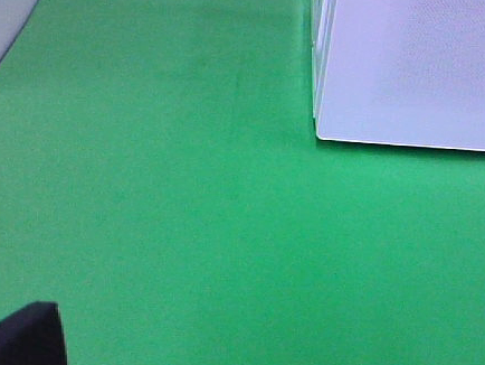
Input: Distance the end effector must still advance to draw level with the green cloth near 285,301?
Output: 10.5 in
